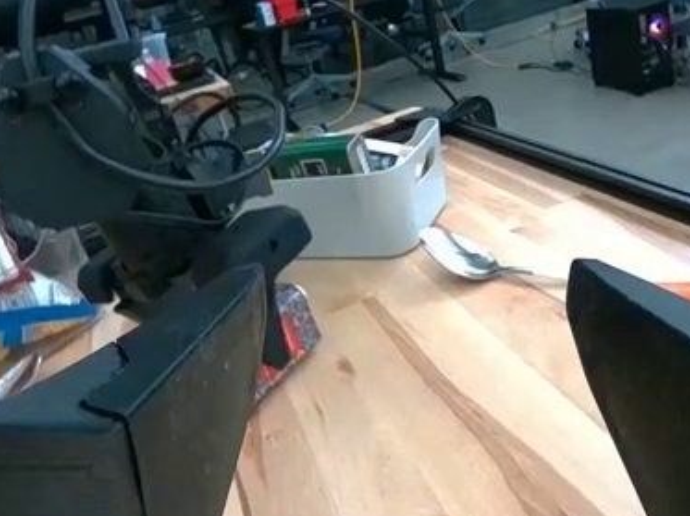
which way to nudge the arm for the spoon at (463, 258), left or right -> From what I can see, right.
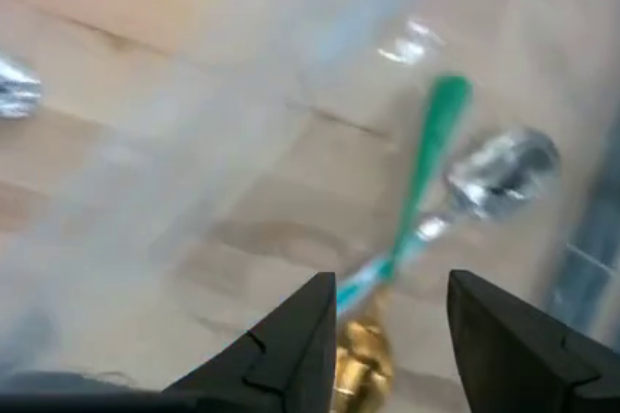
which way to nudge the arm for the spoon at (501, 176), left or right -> From what I can see, right.
